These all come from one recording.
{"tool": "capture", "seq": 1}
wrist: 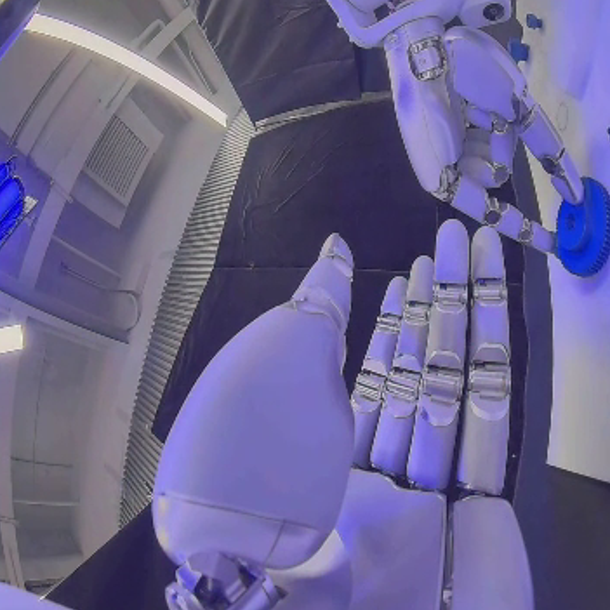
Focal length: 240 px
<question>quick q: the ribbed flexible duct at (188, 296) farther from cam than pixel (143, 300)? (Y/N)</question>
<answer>N</answer>
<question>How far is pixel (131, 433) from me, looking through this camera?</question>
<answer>roughly 1.18 m</answer>
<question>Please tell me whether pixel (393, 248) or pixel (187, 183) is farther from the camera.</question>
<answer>pixel (187, 183)</answer>
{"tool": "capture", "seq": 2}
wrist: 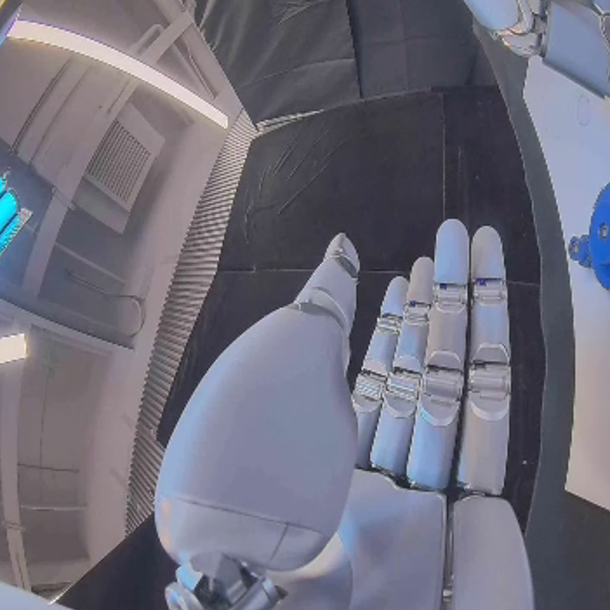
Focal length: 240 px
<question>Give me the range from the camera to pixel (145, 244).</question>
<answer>roughly 1.65 m</answer>
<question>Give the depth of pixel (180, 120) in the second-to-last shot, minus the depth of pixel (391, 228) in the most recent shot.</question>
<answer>1.21 m</answer>
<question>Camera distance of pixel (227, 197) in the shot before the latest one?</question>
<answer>roughly 1.31 m</answer>
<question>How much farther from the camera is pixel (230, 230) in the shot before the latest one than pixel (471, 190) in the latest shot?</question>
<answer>0.57 m</answer>
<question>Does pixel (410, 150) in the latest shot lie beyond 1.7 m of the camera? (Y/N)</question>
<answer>N</answer>
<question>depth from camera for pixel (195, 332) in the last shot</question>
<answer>roughly 1.08 m</answer>
